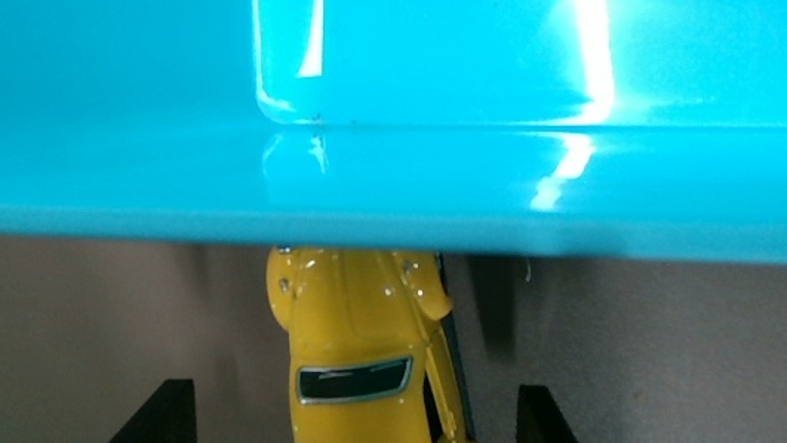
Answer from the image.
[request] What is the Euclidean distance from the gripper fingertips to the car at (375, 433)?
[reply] 24 millimeters
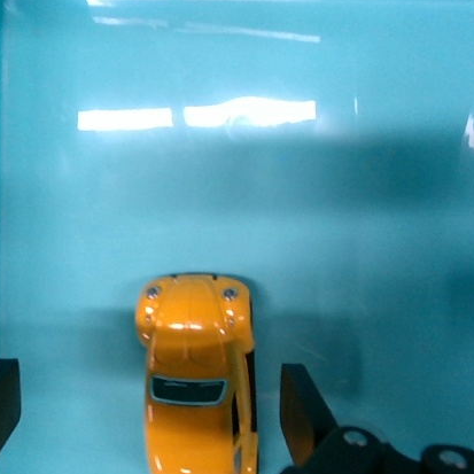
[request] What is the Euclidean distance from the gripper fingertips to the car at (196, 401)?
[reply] 21 millimeters
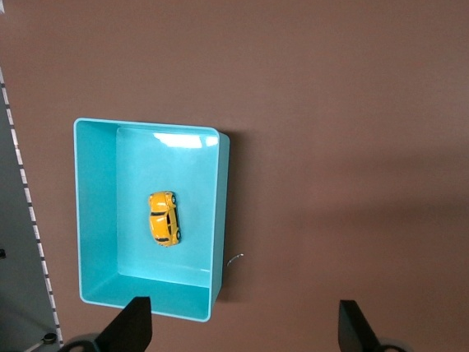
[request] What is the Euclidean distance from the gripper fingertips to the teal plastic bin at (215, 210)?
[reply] 366 millimeters
